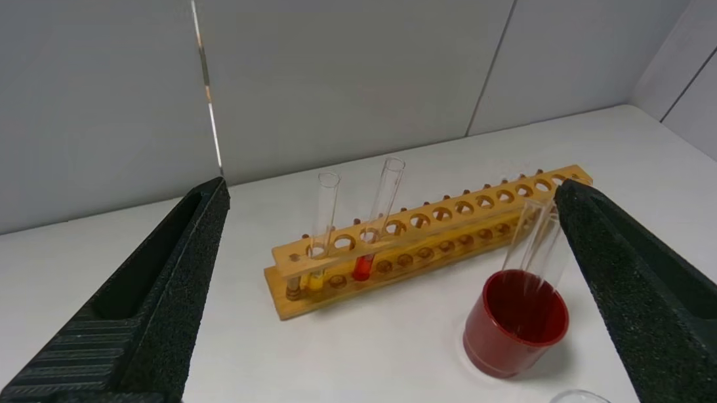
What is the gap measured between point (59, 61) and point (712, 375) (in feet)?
1.65

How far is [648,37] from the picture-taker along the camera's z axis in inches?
29.59

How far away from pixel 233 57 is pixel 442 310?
0.37m

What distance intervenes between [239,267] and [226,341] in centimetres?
9.1

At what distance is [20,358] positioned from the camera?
15.97 inches

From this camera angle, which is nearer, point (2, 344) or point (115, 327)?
point (115, 327)

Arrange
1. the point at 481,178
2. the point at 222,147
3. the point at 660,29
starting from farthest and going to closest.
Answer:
the point at 660,29, the point at 481,178, the point at 222,147

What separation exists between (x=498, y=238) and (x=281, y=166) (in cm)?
31.5

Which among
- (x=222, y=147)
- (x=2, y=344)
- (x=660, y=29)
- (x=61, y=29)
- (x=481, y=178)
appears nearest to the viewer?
(x=61, y=29)

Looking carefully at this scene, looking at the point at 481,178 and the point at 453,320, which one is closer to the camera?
the point at 453,320

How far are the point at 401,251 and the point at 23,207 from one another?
44.7 centimetres

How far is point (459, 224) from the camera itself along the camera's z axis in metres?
0.46

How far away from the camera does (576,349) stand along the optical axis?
0.46 m

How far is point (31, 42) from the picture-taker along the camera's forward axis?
14.87 inches

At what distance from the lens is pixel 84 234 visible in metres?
0.51

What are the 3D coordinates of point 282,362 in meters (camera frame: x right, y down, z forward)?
(-0.077, 0.163, 0.425)

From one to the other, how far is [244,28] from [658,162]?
27.31 inches

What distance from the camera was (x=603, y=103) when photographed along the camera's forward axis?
844 millimetres

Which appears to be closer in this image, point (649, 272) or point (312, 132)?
point (649, 272)

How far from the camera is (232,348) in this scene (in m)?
0.43

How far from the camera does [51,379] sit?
6.5cm

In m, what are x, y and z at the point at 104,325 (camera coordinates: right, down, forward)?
(-0.045, 0.022, 0.074)

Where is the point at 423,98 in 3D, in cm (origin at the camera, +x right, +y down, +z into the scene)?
(9.6, -15.2, 62.7)
